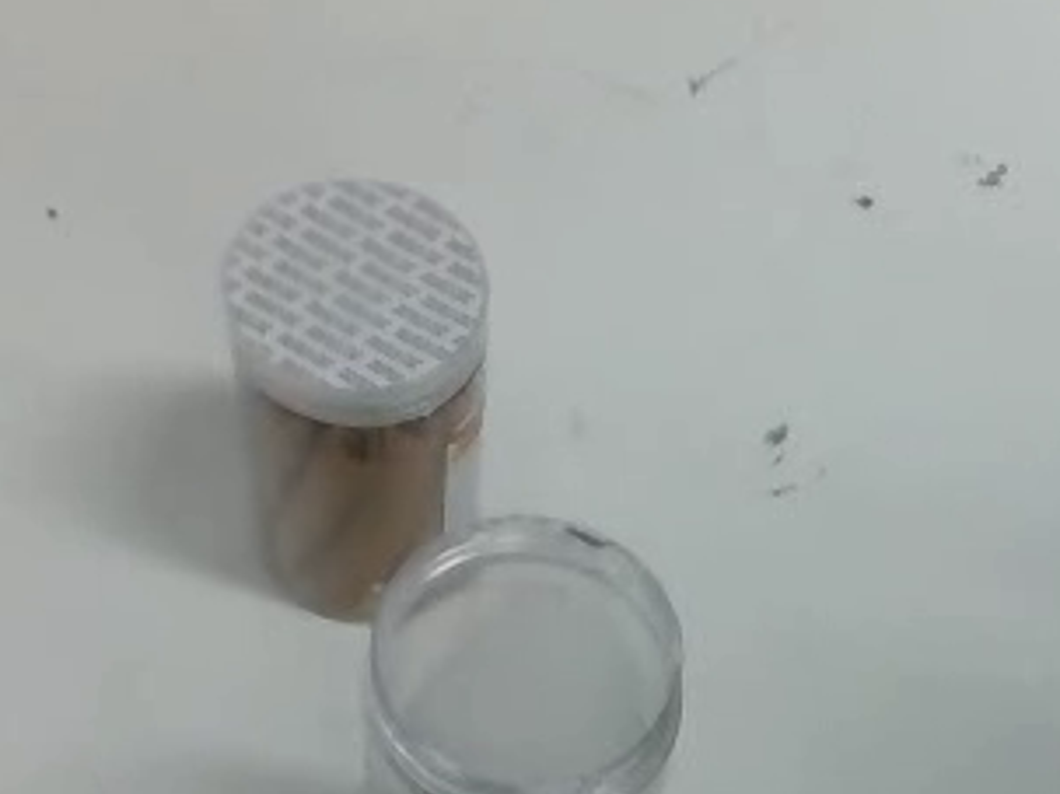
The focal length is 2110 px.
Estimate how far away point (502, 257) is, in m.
0.673
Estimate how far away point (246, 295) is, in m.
0.510
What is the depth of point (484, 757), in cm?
40.5
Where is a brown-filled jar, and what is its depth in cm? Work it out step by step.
Location: (355, 285)
Edges: (250, 400), (481, 400)
Size in pixels = 481 - 250 = 231 px
Real size ~ 5.7 cm
Depth = focal length * real size / size in pixels = 2110 * 5.7 / 231 = 52.1 cm
